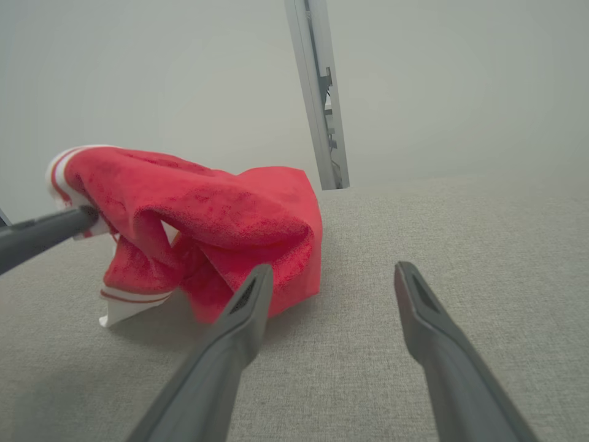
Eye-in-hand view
Q1. Tell me the distance from the viewpoint to pixel [349, 42].
A1. About 57.9 cm.

Q2. farther from camera: pixel [238, 266] or pixel [478, 212]?
A2. Pixel [478, 212].

Q3. What's the straight distance from pixel [478, 212] over to pixel [238, 266]?
A3. About 24.5 cm.

